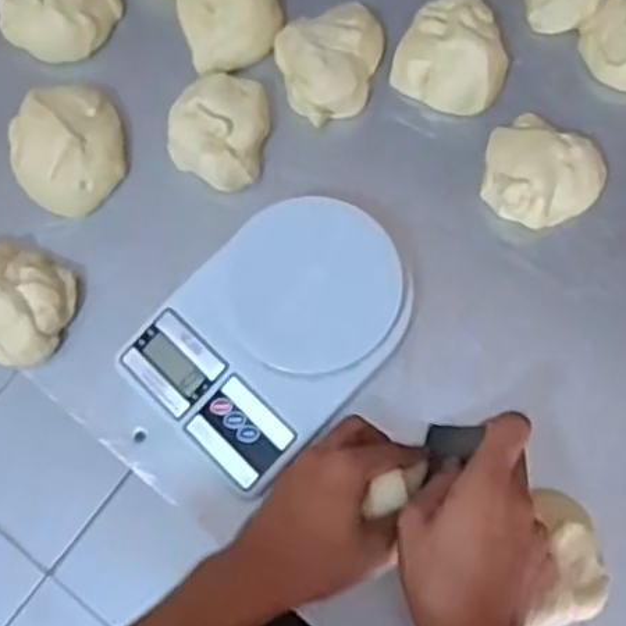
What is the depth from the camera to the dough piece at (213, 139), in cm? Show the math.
Edge pixels: (219, 72), (219, 191)
Physical span parallel to the image plane ~ 9.8 cm
Span in the image = 191 - 72 = 119 px
Focal length ~ 790 px
Distance from the camera = focal length * physical span / span in the image = 790 * 9.8 / 119 = 65.1 cm
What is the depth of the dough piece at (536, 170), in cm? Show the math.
Edge pixels: (483, 173), (606, 172)
Physical span parallel to the image plane ~ 10.1 cm
Span in the image = sqrt((606 - 483)**2 + (173 - 172)**2) = 123 px
Distance from the camera = focal length * physical span / span in the image = 790 * 10.1 / 123 = 64.9 cm
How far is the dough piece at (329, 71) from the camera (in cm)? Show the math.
Edge pixels: (275, 63), (382, 29)
Physical span parallel to the image plane ~ 9.6 cm
Span in the image = sqrt((382 - 275)**2 + (63 - 29)**2) = 112 px
Distance from the camera = focal length * physical span / span in the image = 790 * 9.6 / 112 = 67.7 cm
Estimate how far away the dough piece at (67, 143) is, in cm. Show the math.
Edge pixels: (69, 85), (69, 217)
Physical span parallel to the image plane ~ 10.9 cm
Span in the image = 217 - 85 = 132 px
Distance from the camera = focal length * physical span / span in the image = 790 * 10.9 / 132 = 65.2 cm
